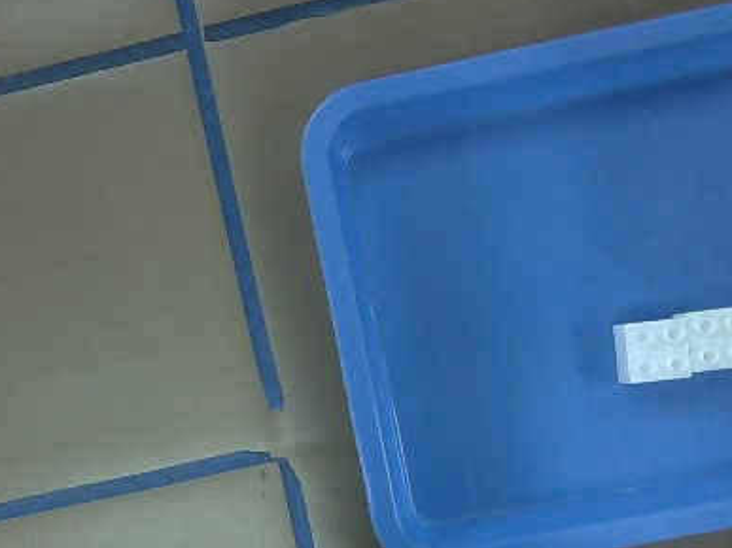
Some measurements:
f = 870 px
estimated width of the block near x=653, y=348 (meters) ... 0.036
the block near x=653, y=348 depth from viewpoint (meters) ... 0.463
